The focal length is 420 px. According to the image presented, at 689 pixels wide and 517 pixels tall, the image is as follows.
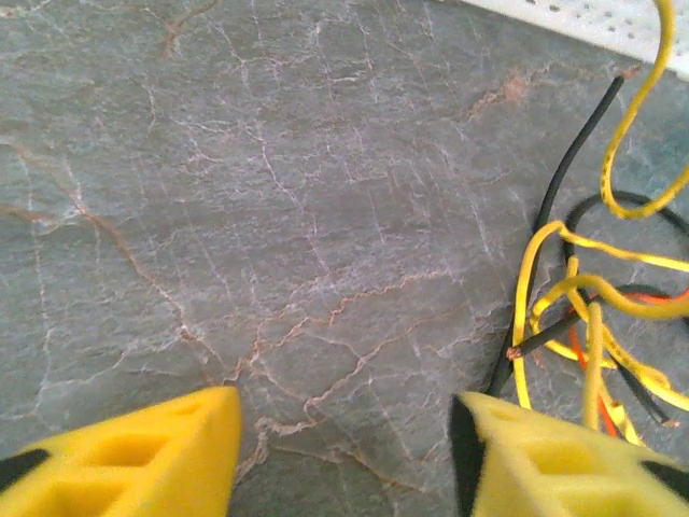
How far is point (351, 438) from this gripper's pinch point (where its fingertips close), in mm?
14

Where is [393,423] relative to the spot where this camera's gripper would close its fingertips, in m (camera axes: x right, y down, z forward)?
(0.013, 0.008, 0.015)

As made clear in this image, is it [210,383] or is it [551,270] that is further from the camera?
[551,270]

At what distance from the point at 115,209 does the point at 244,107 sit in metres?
0.04

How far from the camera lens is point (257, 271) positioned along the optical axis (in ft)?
0.35

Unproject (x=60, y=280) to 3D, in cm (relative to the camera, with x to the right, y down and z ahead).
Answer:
(-6.0, 0.5, 9.1)

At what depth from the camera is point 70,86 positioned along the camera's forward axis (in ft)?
0.34

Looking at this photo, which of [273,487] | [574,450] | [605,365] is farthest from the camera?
[605,365]

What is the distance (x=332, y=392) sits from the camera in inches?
4.14

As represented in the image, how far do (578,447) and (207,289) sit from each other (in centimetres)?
8.2

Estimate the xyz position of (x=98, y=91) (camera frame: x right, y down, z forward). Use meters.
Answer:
(-0.060, -0.042, 0.104)

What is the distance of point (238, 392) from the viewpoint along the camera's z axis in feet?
0.32

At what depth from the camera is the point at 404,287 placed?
4.76 inches

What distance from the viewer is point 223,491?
0.283 feet

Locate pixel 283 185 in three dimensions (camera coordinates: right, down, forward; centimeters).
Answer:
(-1.5, -2.0, 11.6)

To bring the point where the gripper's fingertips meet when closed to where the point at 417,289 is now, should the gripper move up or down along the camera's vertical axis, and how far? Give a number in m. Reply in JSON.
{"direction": "up", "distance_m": 0.026}

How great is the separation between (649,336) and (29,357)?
0.19 meters

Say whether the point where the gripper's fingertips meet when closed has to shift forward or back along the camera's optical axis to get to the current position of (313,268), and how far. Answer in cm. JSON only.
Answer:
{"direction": "forward", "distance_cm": 1.9}

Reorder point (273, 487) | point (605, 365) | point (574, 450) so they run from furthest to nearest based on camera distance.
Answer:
1. point (605, 365)
2. point (273, 487)
3. point (574, 450)

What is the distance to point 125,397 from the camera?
8.9cm

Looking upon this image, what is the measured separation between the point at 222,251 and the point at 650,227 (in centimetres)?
16.9

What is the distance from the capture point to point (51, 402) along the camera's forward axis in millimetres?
84

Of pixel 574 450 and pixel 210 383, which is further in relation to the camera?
pixel 210 383

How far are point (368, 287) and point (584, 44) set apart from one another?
162 mm

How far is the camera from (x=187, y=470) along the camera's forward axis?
0.233 feet

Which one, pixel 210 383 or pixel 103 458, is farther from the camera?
pixel 210 383

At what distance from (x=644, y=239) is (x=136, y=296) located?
18.3 centimetres
